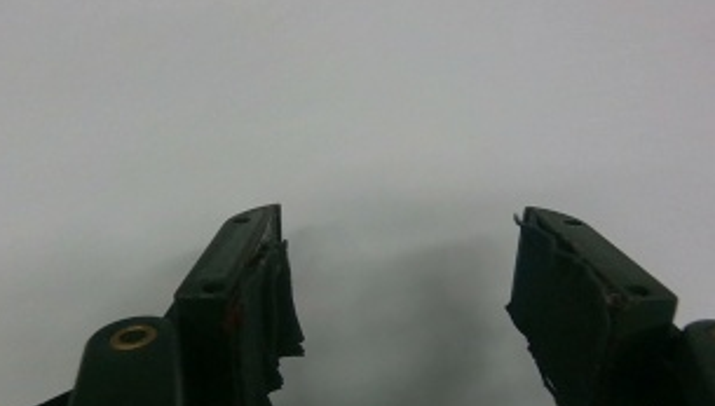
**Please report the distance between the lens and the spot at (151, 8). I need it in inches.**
7.6 inches

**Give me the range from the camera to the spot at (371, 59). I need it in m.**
0.182 meters

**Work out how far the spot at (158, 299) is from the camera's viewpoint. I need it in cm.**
14.2 centimeters

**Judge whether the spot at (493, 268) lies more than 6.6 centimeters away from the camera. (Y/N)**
Y

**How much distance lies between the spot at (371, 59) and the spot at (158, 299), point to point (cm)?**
10.6 centimeters

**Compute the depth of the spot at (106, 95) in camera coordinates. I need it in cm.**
17.4 centimeters

